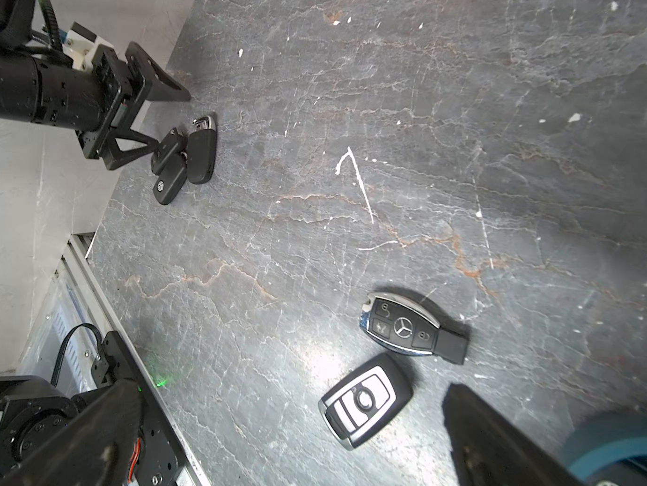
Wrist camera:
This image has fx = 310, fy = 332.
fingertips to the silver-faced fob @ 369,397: Right by 5.3 centimeters, down by 12.3 centimeters, forward by 8.8 centimeters
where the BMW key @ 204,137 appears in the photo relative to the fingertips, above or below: Above
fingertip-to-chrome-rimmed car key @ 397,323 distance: 15.2 centimeters
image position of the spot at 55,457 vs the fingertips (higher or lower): Lower
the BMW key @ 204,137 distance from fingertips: 33.3 centimeters
